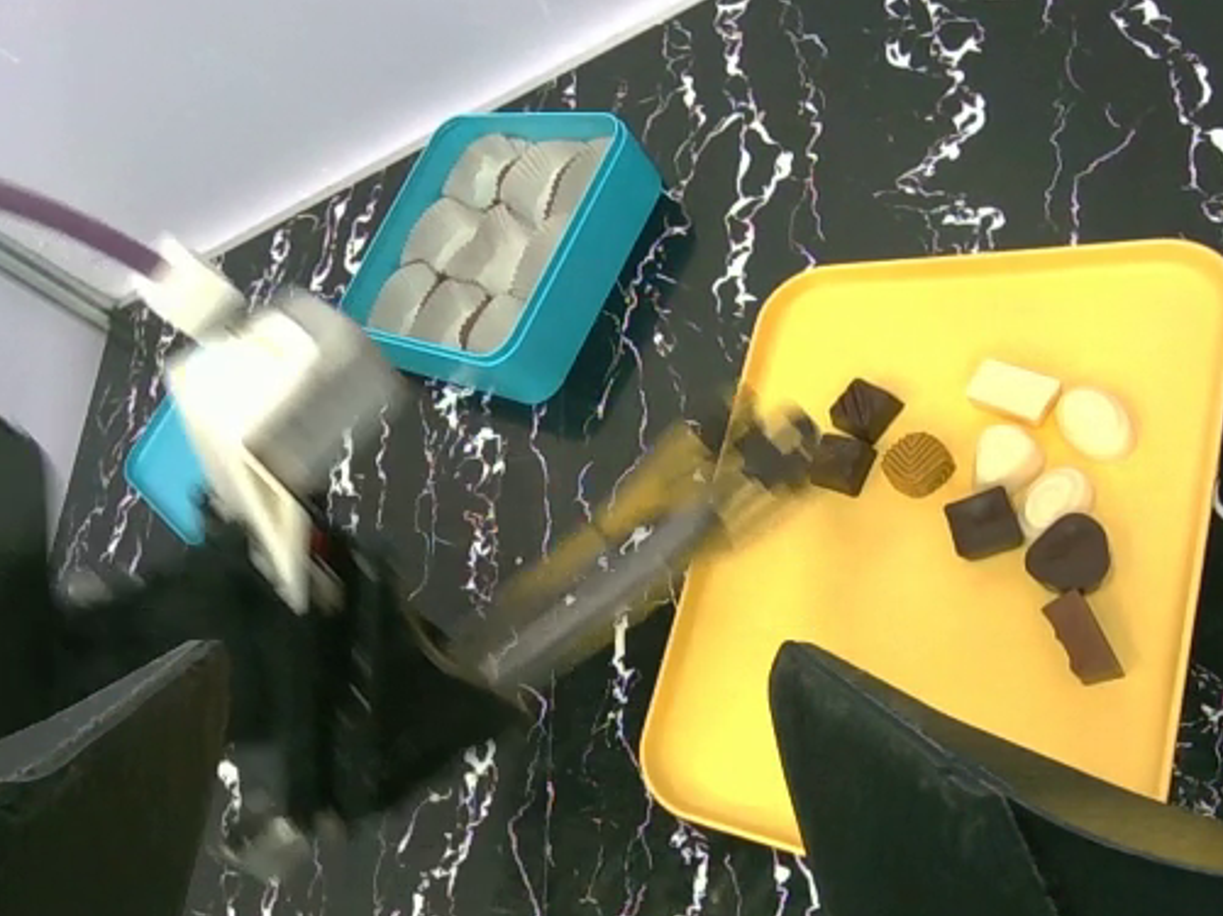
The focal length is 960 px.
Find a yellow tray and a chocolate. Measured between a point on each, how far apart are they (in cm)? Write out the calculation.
Yellow tray: at (889, 655), depth ≈ 44.0 cm
Chocolate: at (987, 519), depth ≈ 42.0 cm
Offset in the image plane ≈ 7.2 cm
Depth offset = 44.0 - 42.0 = 2.0 cm
Straight-line distance = √(offset in the image plane² + depth offset²) = √(7.2² + 2.0²) = 7.5 cm
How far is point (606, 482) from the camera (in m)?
0.576
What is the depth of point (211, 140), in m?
0.868
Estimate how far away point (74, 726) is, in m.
0.107
